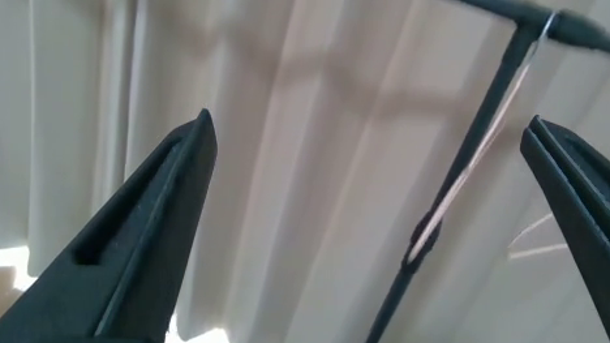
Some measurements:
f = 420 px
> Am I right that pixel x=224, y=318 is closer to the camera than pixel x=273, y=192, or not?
no
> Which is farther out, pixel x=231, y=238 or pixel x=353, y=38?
Farther: pixel x=231, y=238
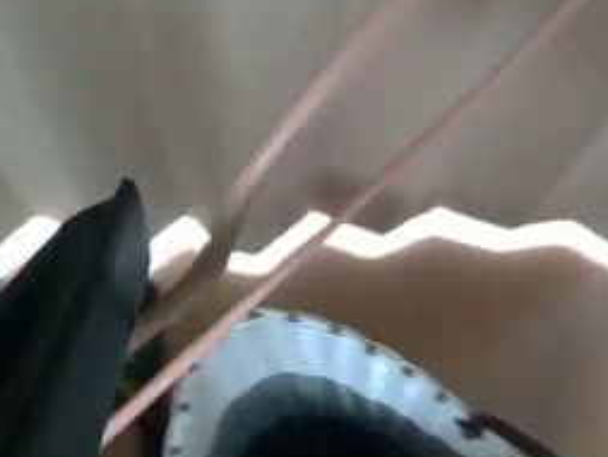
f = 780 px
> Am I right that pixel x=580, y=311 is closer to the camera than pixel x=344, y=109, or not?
no
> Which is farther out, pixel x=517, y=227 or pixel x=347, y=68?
Farther: pixel x=517, y=227
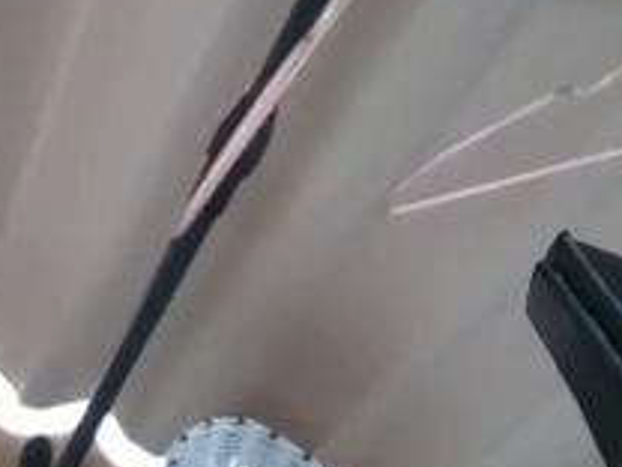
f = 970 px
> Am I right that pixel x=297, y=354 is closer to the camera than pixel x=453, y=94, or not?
no
